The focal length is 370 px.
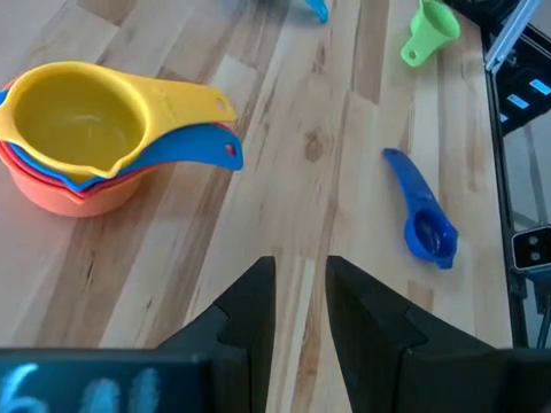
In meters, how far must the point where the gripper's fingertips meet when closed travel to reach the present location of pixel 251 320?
0.04

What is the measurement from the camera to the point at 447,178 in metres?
0.42

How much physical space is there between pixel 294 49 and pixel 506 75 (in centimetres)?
49.5

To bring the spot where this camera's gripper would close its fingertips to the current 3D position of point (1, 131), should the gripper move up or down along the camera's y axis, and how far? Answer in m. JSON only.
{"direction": "up", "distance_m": 0.057}

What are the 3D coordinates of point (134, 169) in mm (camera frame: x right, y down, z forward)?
(-78, -21, 206)

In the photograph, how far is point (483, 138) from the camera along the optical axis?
19.36 inches

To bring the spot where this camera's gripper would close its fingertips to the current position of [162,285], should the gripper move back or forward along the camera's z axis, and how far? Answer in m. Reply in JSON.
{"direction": "forward", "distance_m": 0.139}

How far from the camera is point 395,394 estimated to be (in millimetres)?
62

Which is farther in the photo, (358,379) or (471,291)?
(471,291)

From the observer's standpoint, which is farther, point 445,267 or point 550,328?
point 550,328

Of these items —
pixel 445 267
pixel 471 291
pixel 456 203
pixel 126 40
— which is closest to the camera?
pixel 126 40

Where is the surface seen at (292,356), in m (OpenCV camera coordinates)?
(0.012, 0.108, 0.267)

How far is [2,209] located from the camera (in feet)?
0.74

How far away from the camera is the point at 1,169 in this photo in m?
0.23

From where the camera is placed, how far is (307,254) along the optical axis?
30.6 cm

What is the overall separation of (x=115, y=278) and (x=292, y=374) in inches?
5.44

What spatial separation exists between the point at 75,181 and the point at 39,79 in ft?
0.21

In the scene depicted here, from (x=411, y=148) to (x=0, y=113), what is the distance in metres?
0.37

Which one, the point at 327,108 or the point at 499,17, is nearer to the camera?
the point at 327,108

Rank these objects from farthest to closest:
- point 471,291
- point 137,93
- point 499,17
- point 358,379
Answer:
point 499,17, point 471,291, point 137,93, point 358,379

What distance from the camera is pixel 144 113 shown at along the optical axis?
219 millimetres

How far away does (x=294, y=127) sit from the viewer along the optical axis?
355mm

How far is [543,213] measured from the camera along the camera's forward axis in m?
2.18

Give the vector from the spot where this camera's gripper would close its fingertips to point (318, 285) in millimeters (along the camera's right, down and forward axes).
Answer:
(26, 43, 189)

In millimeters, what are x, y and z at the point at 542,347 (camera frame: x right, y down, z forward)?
(266, 140, 369)

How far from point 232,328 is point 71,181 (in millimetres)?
164
